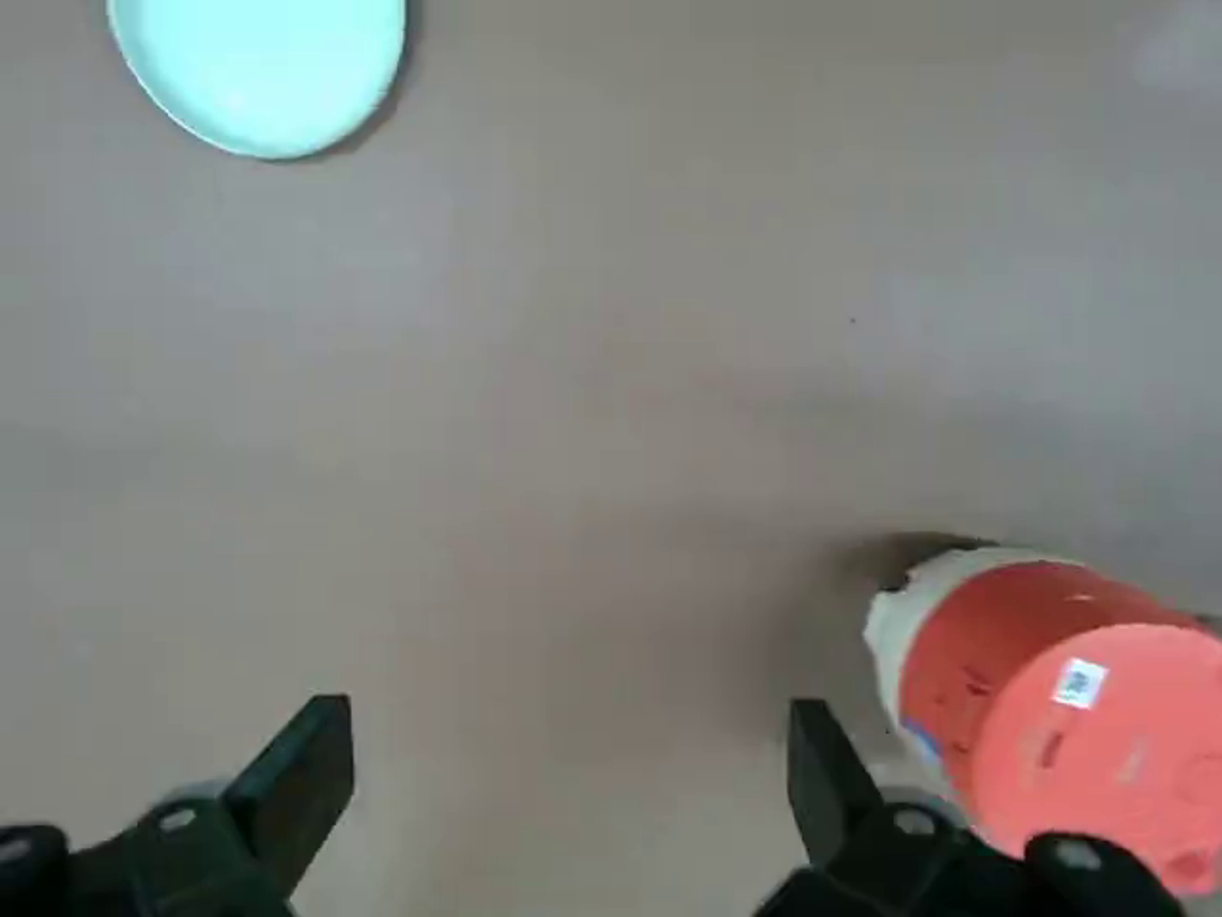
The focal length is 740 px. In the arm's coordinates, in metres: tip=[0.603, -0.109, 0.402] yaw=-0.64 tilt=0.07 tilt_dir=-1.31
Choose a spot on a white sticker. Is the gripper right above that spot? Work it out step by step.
White sticker: at (1079, 682)
Where the gripper would land: (581, 443)
Offset right in the picture ≈ 0.275 m
Offset up in the picture ≈ -0.112 m
Picture right, in the arm's axes = (cos(yaw), sin(yaw)) = (cos(-0.64), sin(-0.64)) = (0.802, -0.597)
Picture up, in the arm's axes = (-sin(yaw), cos(yaw)) = (0.597, 0.802)
Move = offset right · picture right + offset up · picture up = 0.275 · (0.802, -0.597) + (-0.112) · (0.597, 0.802) = (0.154, -0.254) m
Target = tip + move = (0.603, -0.109) + (0.154, -0.254) = (0.757, -0.363) m
Length of the move = √(0.154² + (-0.254)²) = 0.297 m
Lined up (within 0.02 m)? 0.297 ≥ 0.02, so no
